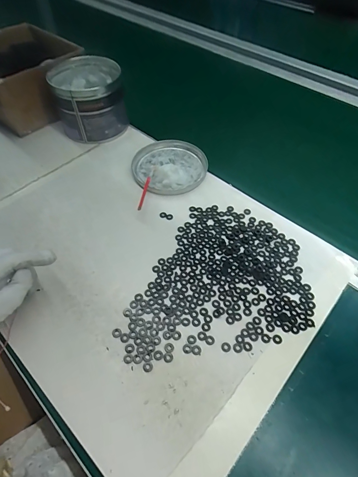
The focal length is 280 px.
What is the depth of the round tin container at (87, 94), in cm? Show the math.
Edge pixels: (87, 55), (87, 143)
Real size ≈ 17.4 cm
Size in pixels = 143 - 55 = 88 px
Distance = focal length × real size / size in pixels = 280 × 17.4 / 88 = 55.4 cm
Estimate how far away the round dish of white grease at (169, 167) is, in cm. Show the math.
Edge pixels: (131, 167), (207, 167)
Real size ≈ 13.7 cm
Size in pixels = 207 - 131 = 76 px
Distance = focal length × real size / size in pixels = 280 × 13.7 / 76 = 50.5 cm
